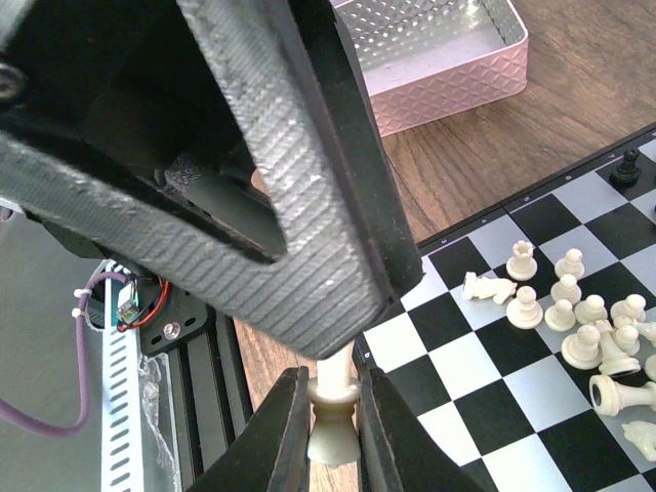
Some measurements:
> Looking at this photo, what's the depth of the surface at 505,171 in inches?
12.6 inches
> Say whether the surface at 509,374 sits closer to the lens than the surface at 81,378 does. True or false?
True
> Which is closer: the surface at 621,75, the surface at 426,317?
The surface at 426,317
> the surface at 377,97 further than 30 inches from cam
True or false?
False
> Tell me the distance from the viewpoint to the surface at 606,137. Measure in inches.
11.9 inches
